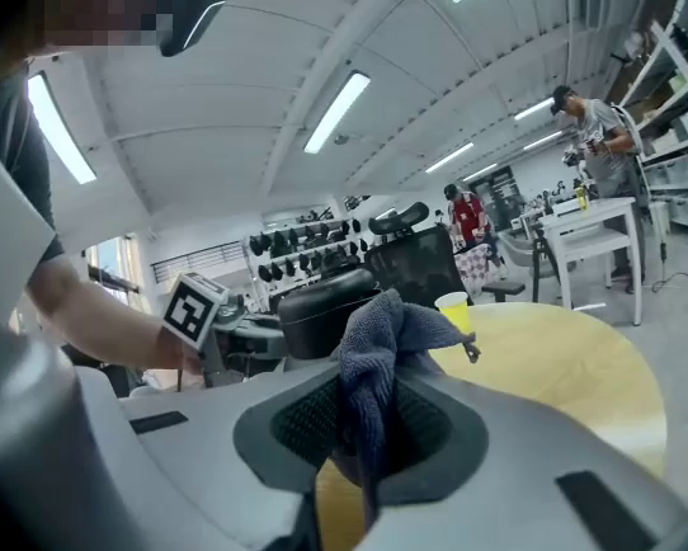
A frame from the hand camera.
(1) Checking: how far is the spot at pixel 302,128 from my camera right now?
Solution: Approx. 2.17 m
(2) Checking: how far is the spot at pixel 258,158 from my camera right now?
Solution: Approx. 2.47 m
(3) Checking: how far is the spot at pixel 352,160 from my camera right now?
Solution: Approx. 3.39 m
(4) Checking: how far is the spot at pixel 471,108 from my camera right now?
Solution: Approx. 2.25 m
